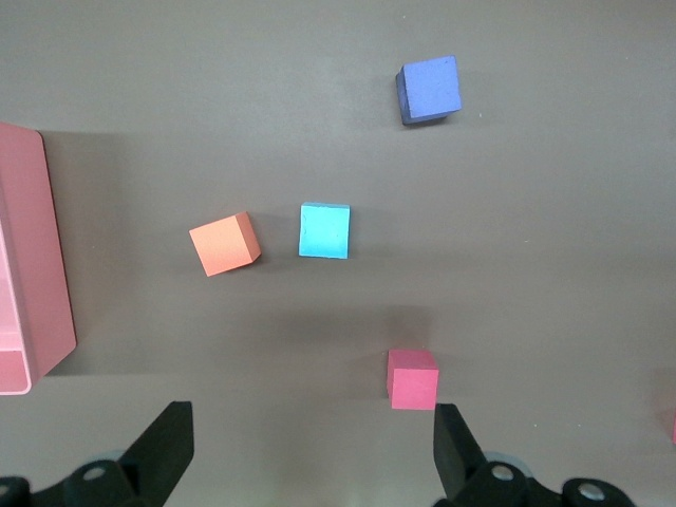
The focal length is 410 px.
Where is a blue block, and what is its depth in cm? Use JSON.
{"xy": [428, 87], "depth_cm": 45.6}
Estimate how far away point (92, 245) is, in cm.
55.1
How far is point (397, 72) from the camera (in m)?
0.507
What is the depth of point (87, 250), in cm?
55.3
